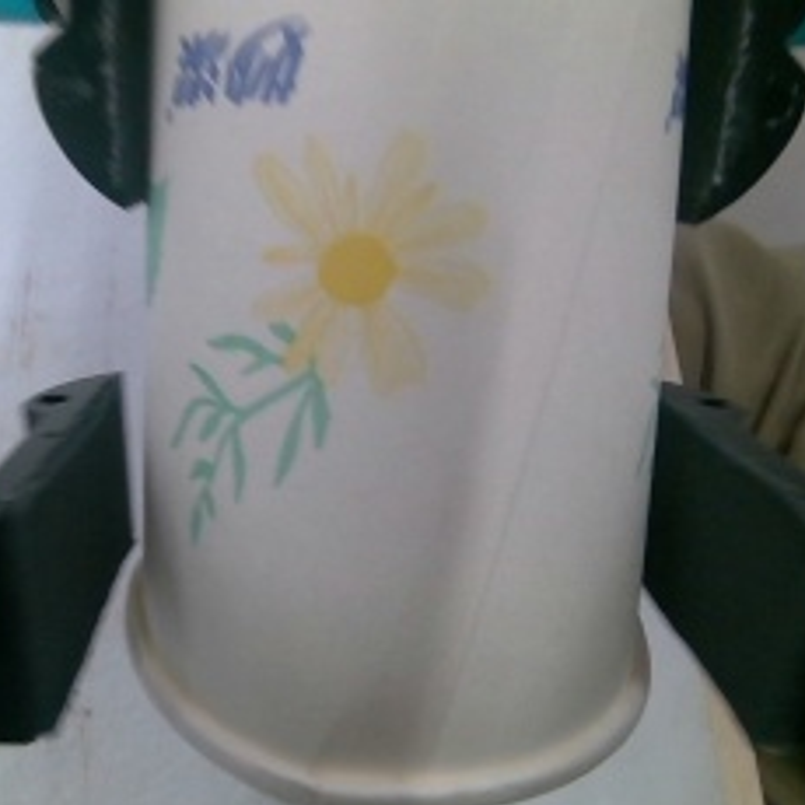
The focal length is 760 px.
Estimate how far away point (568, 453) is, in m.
0.07
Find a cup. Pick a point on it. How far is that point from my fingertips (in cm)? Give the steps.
Where the fingertips would meet: pixel (369, 470), depth ≈ 11.4 cm
Cup: pixel (404, 435), depth ≈ 6.7 cm
Ahead = object depth − fingertip depth = 6.7 − 11.4 = -4.7 cm
Right of the fingertips ≈ -0.1 cm
Down from the fingertips ≈ -0.6 cm
Total distance = √(ahead² + right² + down²) = √((-4.7)² + (-0.1)² + (-0.6)²) = 4.7 cm
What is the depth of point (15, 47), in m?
0.23
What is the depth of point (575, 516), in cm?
7.2
